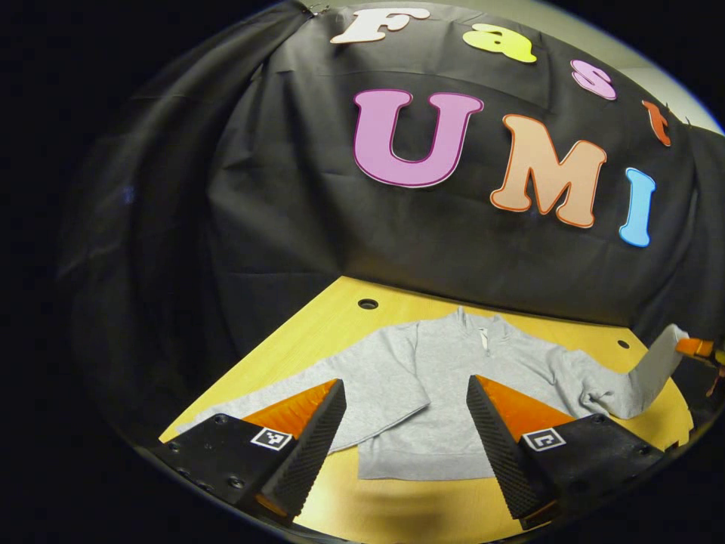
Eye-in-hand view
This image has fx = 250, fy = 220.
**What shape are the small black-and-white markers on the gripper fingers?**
The markers are square.

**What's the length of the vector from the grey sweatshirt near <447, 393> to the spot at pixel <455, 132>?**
64.1 cm

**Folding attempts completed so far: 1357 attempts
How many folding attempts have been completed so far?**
So far, 1357 attempts have been completed.

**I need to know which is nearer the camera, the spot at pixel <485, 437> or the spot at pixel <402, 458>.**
the spot at pixel <485, 437>

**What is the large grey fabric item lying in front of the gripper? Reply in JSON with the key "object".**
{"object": "sweatshirt"}

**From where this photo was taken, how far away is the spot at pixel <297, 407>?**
10.5 cm

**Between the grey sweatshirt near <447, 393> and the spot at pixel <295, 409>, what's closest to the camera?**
the spot at pixel <295, 409>

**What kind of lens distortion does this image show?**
Strong fisheye distortion with dark edges

